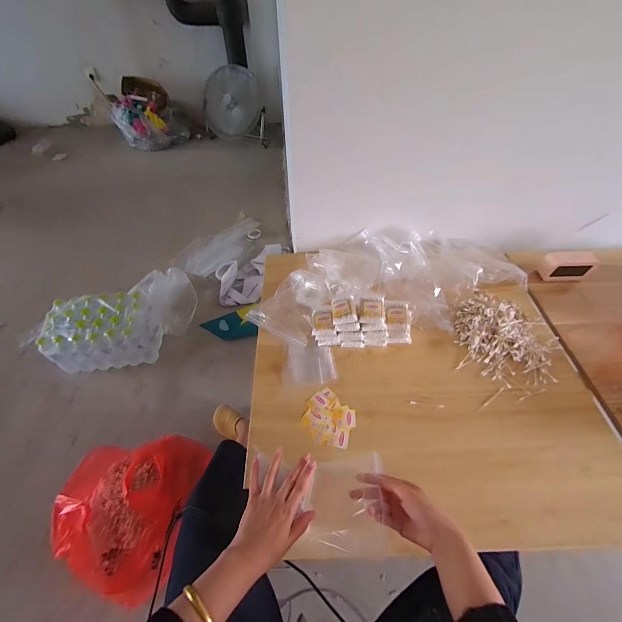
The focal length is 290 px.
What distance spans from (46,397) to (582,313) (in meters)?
1.960

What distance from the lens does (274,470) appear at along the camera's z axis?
50.5 centimetres

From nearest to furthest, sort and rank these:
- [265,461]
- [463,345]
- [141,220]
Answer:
[265,461] < [463,345] < [141,220]

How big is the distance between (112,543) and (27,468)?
66.0cm

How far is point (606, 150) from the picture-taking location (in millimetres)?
1028

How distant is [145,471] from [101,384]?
0.615m

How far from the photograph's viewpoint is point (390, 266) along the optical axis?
2.714ft

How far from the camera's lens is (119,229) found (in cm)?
170.5

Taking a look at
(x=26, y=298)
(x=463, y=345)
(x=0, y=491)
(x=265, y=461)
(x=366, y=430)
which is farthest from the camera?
(x=26, y=298)

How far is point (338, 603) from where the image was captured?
834 millimetres

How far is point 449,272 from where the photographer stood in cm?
83.5

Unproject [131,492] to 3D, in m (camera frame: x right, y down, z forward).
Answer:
(-0.522, 0.526, 0.828)

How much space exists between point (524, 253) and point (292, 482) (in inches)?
39.14

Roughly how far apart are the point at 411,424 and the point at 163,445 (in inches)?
31.80

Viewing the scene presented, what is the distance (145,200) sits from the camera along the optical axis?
1.917 meters

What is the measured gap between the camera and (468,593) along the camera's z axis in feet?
1.168

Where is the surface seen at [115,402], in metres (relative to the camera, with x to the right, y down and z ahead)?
(-0.839, 0.392, 1.226)

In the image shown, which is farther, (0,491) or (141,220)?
(141,220)

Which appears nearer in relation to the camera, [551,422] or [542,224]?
[551,422]

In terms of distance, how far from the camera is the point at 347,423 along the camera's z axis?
2.068 feet

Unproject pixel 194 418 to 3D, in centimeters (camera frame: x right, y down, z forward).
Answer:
(-45.5, 42.2, 112.0)

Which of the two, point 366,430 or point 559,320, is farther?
point 559,320

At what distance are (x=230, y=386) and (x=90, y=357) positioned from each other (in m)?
0.591
